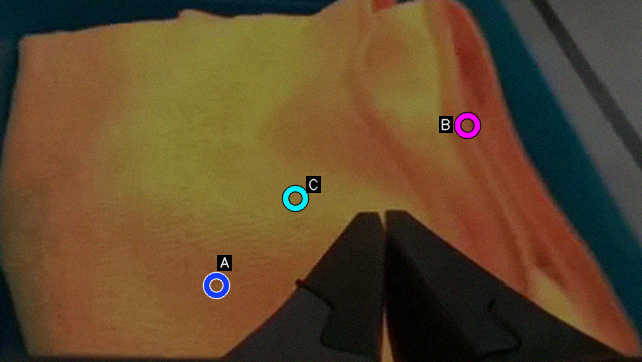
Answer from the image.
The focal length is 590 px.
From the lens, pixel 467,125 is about eighteen centimetres away.
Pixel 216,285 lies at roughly sixteen centimetres from the camera.
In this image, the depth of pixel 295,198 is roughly seventeen centimetres.
